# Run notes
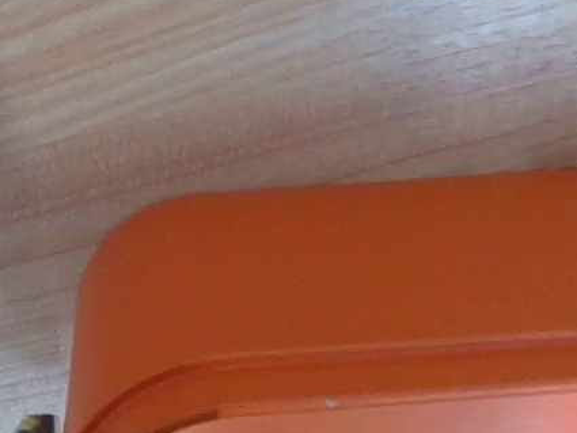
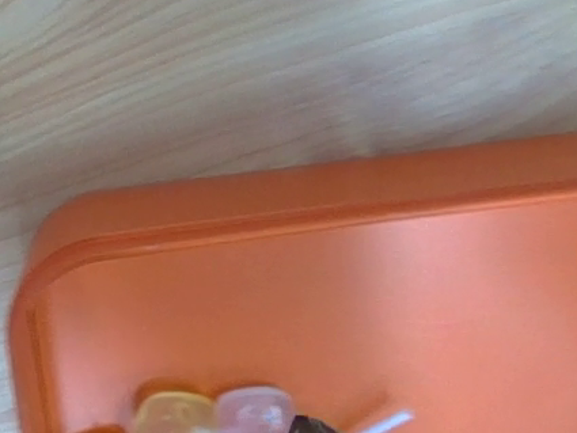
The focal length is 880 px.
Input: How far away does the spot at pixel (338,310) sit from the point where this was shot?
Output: 247 mm
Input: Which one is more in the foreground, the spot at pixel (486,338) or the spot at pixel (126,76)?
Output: The spot at pixel (126,76)
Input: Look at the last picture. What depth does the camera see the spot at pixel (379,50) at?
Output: 236 mm
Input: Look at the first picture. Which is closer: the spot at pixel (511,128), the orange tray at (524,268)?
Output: The orange tray at (524,268)
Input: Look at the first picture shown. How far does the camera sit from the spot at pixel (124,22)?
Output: 137 mm
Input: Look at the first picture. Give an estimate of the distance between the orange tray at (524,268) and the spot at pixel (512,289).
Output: 6 mm
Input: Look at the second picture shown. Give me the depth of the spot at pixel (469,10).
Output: 239 mm
